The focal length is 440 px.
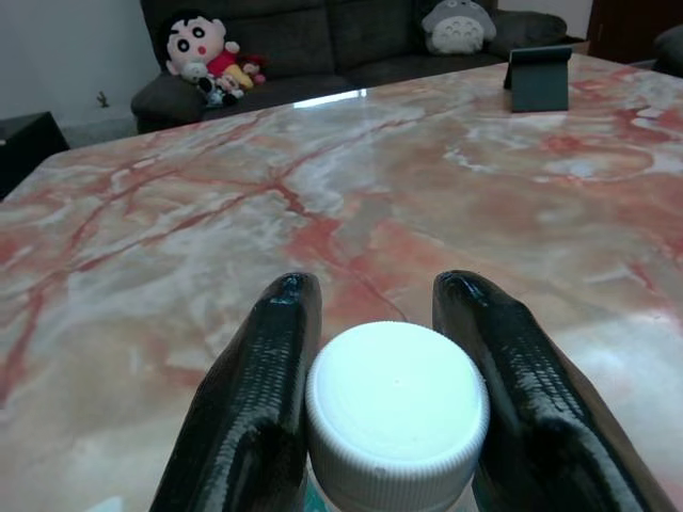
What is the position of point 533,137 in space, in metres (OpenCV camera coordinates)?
(0.204, -0.121, 0.464)

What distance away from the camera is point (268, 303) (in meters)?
0.08

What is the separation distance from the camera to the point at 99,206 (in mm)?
476

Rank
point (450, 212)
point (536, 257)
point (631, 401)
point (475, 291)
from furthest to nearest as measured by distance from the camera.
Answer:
point (450, 212), point (536, 257), point (631, 401), point (475, 291)

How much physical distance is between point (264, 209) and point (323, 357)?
1.153 ft

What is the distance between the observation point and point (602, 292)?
0.26m

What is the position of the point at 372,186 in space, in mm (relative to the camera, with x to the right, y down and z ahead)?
(28, -62, 418)

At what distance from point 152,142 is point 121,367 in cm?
46.8

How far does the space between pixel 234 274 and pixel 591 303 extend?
0.800 ft

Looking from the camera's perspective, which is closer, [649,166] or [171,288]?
[171,288]

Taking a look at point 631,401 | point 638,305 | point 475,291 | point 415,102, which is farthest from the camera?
point 415,102

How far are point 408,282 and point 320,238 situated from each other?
0.305 feet

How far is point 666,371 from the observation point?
0.21 m

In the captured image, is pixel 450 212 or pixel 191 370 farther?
pixel 450 212

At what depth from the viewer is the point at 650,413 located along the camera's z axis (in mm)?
196

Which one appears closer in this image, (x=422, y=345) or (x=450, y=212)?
(x=422, y=345)

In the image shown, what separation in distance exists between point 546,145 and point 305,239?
0.27m

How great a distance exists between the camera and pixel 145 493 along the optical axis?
197mm

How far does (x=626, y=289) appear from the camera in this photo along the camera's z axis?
10.29 inches

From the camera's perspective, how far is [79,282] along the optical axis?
1.156 feet

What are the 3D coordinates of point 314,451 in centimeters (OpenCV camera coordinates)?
(-0.4, 3.0, 6.3)

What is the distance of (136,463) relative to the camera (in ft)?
0.69

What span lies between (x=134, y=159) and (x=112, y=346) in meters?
0.38
